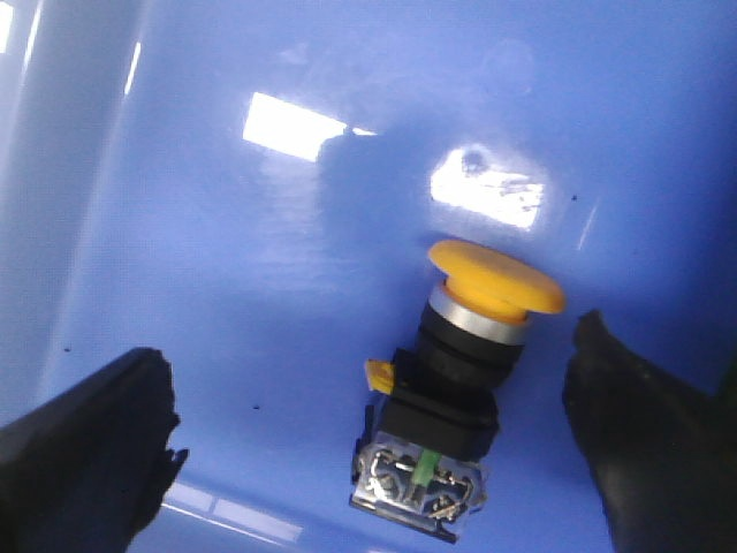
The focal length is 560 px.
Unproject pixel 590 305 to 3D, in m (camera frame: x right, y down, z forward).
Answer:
(0.069, 0.017, 0.178)

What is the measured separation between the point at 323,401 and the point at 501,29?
0.424 feet

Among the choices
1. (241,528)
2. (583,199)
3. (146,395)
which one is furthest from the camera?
(241,528)

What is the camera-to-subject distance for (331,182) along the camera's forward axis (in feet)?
0.582

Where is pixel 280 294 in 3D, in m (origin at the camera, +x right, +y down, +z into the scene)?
(-0.029, 0.014, 0.183)

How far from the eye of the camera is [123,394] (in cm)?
8.3

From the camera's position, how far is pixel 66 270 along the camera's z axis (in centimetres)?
18.0

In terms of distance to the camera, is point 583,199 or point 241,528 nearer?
point 583,199

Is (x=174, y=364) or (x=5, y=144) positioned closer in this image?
(x=5, y=144)

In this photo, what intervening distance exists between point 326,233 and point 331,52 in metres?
0.055

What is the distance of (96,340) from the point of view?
18.9 cm

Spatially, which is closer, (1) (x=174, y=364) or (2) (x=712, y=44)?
(2) (x=712, y=44)

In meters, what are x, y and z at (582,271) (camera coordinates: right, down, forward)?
(0.066, 0.006, 0.177)

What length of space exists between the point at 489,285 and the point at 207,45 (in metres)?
0.111

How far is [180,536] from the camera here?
0.621 feet

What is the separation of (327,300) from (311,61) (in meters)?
0.074

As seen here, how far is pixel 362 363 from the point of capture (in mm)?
185

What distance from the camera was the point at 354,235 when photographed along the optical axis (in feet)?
0.588

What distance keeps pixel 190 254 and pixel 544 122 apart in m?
0.118

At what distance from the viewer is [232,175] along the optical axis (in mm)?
179

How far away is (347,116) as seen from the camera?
174 mm

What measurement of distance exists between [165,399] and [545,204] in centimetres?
12.5

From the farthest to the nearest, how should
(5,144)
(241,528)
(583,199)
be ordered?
(241,528) → (583,199) → (5,144)
